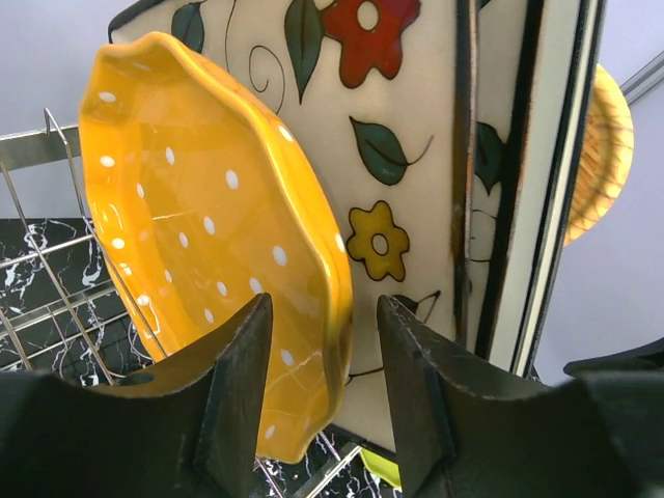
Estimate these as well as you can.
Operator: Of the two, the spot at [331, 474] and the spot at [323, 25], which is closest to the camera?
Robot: The spot at [323, 25] sits closer.
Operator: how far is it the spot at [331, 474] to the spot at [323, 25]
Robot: I get 8.2 inches.
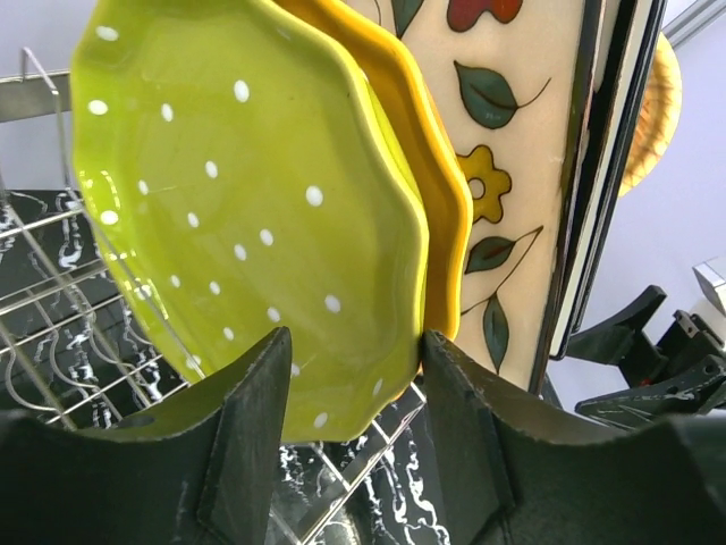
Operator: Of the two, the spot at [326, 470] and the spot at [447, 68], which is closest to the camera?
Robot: The spot at [447, 68] sits closer.
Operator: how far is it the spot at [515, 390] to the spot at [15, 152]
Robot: I get 23.1 inches.
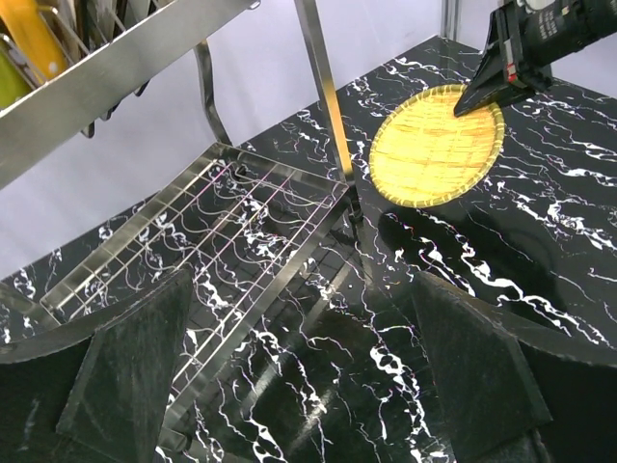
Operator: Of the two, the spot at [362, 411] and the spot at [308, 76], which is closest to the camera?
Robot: The spot at [362, 411] sits closer.
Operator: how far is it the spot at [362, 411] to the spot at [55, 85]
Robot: I get 15.5 inches.
